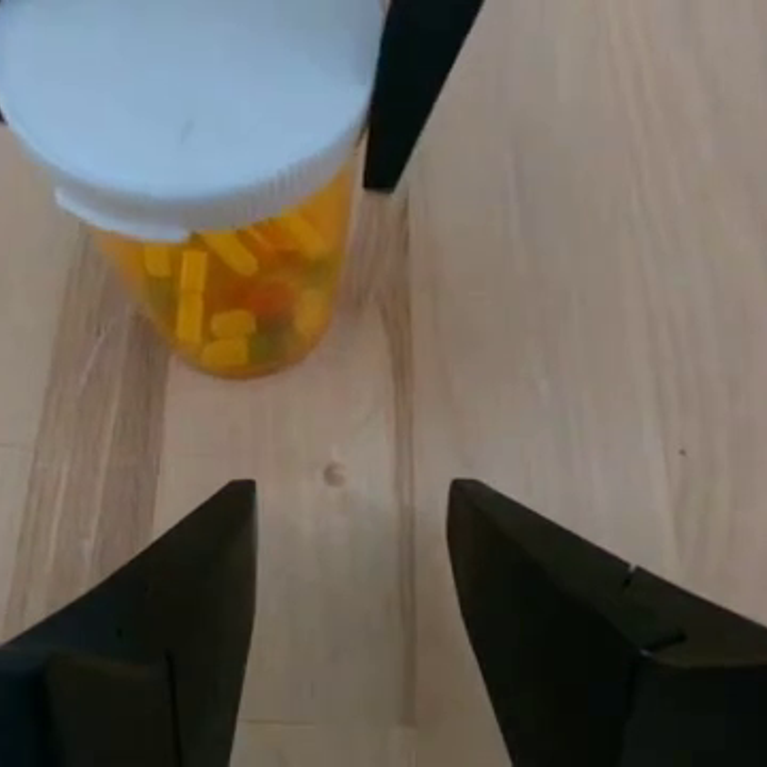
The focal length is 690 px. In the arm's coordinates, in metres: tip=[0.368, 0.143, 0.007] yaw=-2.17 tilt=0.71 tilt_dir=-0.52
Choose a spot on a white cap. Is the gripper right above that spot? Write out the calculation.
White cap: pixel (184, 103)
Spot straight below the gripper: (349, 523)
Offset right in the image ≈ -0.019 m
Offset up in the image ≈ 0.037 m
Image right, in the arm's axes = (cos(yaw), sin(yaw)) = (cos(-2.17), sin(-2.17)) = (-0.564, -0.826)
Image up, in the arm's axes = (-sin(yaw), cos(yaw)) = (0.826, -0.564)
Move = offset right × image right + offset up × image up = -0.019 × (-0.564, -0.826) + 0.037 × (0.826, -0.564) = (0.041, -0.005) m
New position = tip + move = (0.368, 0.143) + (0.041, -0.005) = (0.409, 0.138) m
Distance to move = √(0.041² + (-0.005)²) = 0.041 m
Lined up (within 0.02 m)? 0.041 ≥ 0.02, so no
